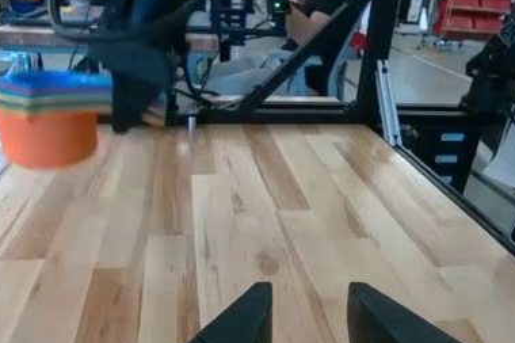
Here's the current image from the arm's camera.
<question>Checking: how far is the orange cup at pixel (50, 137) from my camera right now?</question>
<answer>It's roughly 36.7 cm from the lens.</answer>
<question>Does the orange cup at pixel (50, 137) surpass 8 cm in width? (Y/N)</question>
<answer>N.</answer>
